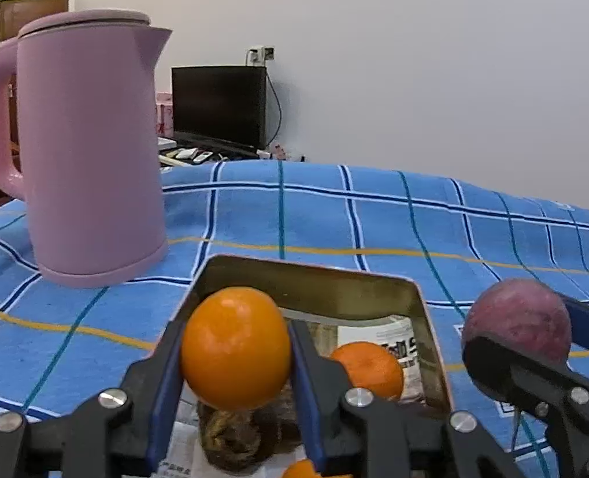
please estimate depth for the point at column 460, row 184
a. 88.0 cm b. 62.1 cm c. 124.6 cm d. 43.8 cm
d.
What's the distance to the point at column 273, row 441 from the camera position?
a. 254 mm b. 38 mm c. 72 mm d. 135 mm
d.
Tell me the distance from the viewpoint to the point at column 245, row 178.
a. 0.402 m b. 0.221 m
a.
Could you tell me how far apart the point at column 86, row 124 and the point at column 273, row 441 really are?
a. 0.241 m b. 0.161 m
a.
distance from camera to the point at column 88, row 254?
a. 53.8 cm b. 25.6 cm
b.
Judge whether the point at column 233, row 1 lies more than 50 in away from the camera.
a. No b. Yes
b.
